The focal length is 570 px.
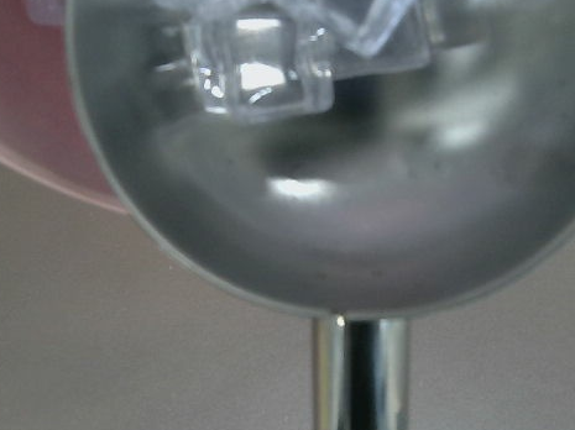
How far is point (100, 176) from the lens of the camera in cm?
12.9

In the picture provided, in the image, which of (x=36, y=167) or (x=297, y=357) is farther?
(x=297, y=357)

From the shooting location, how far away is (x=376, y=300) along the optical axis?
0.334ft

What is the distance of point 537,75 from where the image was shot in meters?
0.11

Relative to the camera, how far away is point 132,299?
214mm

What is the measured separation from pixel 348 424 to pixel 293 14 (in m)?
0.08

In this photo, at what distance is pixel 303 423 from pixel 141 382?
2.69 inches

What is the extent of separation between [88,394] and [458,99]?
0.572ft

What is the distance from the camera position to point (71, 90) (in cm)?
10.5

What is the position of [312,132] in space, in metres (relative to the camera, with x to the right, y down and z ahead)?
(0.005, -0.017, 0.120)

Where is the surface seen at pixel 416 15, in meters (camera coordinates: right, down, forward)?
(0.027, -0.042, 0.120)

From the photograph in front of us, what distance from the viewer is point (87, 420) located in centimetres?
21.9

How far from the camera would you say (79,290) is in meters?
0.21

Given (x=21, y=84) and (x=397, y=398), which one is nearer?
(x=397, y=398)

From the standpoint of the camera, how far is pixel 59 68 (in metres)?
0.14

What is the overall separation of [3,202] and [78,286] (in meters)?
0.04

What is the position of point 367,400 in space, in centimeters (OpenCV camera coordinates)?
(1.4, 3.2, 9.9)

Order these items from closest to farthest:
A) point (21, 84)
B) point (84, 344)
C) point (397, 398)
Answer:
point (397, 398) < point (21, 84) < point (84, 344)

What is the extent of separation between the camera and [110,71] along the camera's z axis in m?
0.11

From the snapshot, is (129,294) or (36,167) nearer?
(36,167)

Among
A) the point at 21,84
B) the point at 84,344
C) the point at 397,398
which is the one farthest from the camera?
the point at 84,344

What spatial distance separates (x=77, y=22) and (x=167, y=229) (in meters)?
0.04

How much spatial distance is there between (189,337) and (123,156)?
130 millimetres
